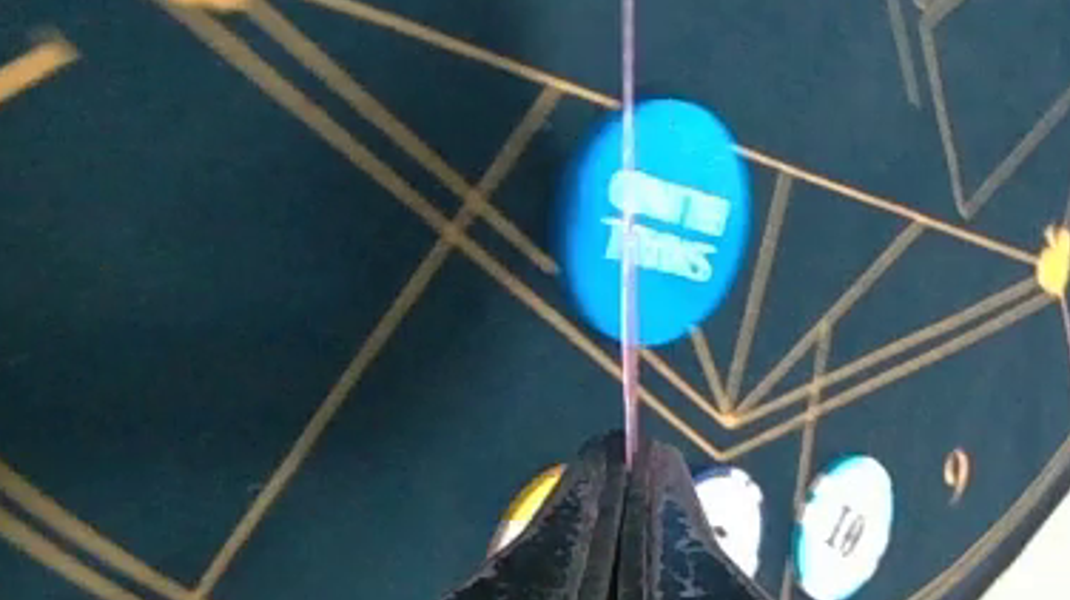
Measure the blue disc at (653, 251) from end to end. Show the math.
Physical span ≈ 4.9 cm
Endpoints: (653, 103), (653, 345)
Span in the image = 345 − 103 = 242 px
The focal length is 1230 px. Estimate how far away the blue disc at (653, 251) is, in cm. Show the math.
Depth = focal length × physical span / span in the image = 1230 × 4.9 / 242 = 24.9 cm
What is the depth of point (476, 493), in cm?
23.5
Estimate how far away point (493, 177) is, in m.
0.223
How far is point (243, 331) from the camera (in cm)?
19.3
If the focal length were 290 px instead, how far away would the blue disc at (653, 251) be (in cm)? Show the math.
Depth = focal length × physical span / span in the image = 290 × 4.9 / 242 = 5.9 cm
